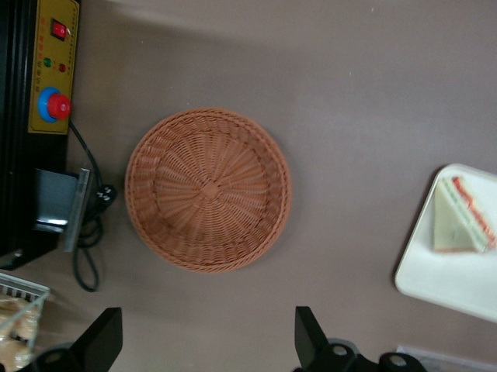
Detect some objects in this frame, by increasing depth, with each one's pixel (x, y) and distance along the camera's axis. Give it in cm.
- brown wicker basket: [208, 190], 56.0 cm
- plastic-wrapped bread: [26, 327], 57.9 cm
- white tray: [463, 282], 58.4 cm
- white wire basket: [35, 294], 59.5 cm

